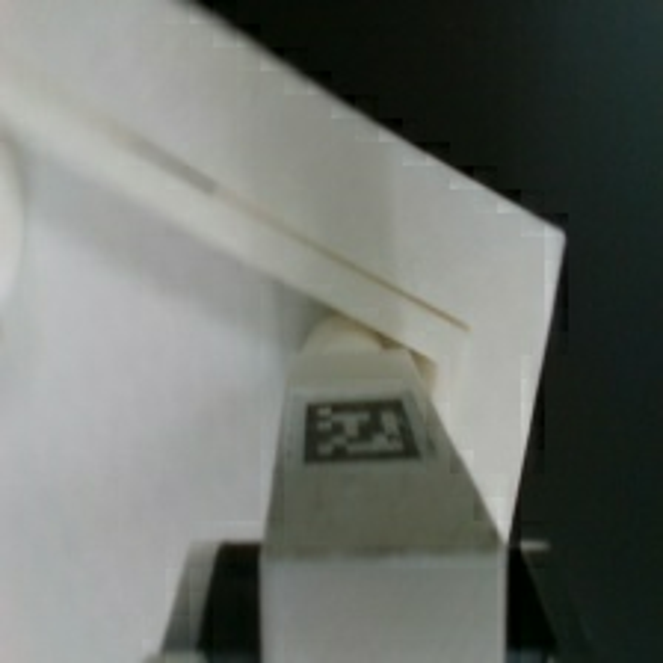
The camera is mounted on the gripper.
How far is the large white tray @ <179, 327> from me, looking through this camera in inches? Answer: 5.5
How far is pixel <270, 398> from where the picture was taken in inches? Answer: 5.7
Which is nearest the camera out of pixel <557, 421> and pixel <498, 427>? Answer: pixel <498, 427>
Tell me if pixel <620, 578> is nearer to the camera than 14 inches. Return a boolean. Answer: True
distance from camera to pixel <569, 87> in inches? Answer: 5.7
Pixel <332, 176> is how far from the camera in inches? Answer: 4.5
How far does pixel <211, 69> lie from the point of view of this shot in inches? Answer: 4.3
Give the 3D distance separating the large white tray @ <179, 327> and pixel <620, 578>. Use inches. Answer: 6.0
